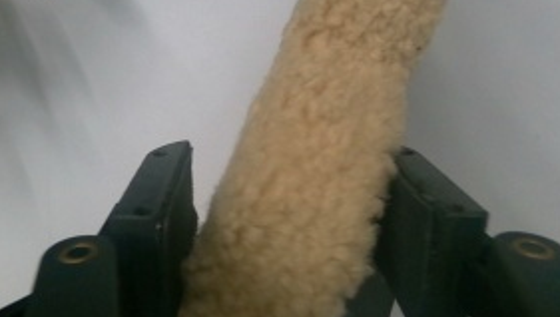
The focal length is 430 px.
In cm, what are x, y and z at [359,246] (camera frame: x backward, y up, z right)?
(-8.4, -1.7, 1.5)

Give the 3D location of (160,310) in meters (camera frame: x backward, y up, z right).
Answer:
(-0.073, -0.026, -0.020)

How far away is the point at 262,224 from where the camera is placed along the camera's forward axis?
8.2 cm

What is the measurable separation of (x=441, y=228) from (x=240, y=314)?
0.039 metres

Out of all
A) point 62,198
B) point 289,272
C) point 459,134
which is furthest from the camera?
point 62,198

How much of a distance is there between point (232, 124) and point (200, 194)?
0.128 ft

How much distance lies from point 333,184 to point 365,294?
0.113 metres

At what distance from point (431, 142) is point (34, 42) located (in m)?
0.240

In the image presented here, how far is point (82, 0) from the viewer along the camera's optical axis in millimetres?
262

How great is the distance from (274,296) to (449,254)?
0.031 meters

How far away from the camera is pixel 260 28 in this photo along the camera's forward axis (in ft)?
0.764

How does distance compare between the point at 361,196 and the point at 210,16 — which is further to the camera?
the point at 210,16

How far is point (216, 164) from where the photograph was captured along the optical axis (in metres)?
0.216

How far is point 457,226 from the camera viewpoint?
2.88 inches

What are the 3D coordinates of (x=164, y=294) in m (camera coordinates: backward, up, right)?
(-0.072, -0.023, -0.020)

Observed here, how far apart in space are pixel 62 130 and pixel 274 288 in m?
0.204

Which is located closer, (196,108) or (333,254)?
(333,254)

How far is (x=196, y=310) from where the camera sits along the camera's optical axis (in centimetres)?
8.2

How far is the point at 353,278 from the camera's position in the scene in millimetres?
84

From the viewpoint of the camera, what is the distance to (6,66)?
0.259 m

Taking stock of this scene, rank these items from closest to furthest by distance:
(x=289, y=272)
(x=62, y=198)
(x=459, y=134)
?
(x=289, y=272) < (x=459, y=134) < (x=62, y=198)

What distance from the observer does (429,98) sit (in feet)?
0.678
